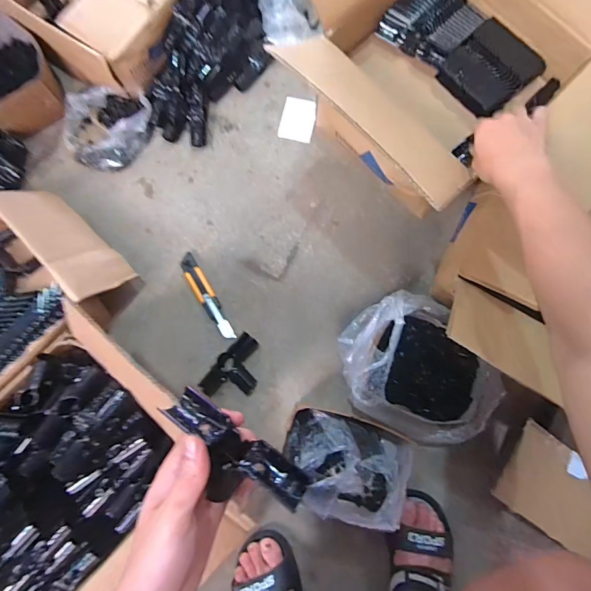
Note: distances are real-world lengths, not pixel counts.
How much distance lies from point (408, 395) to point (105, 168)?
75.2 centimetres

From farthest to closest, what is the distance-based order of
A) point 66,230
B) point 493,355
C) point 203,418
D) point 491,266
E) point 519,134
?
point 66,230 > point 491,266 > point 493,355 > point 519,134 > point 203,418

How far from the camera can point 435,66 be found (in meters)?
0.671

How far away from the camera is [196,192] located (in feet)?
2.697

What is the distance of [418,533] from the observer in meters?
0.655

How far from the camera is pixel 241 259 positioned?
0.797 metres

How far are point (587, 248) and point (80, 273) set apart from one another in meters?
0.710

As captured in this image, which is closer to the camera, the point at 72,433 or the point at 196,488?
the point at 196,488

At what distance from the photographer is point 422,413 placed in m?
0.717

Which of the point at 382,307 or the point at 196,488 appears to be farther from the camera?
the point at 382,307

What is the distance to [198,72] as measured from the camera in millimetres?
833

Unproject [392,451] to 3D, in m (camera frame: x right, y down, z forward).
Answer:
(0.173, 0.279, 0.716)

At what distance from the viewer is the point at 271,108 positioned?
0.865m

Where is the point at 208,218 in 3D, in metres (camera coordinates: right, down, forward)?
(-0.176, -0.157, 0.811)

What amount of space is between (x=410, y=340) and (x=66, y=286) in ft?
1.934

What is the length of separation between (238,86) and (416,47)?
0.382 metres

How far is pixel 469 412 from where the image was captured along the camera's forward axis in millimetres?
672

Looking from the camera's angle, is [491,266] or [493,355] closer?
[493,355]

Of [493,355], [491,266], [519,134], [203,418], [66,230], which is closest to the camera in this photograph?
[203,418]

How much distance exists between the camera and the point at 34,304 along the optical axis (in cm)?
71.5

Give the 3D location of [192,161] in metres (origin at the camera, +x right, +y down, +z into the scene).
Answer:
(-0.215, -0.281, 0.838)

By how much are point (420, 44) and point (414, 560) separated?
845 millimetres

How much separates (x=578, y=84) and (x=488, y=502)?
2.300 ft
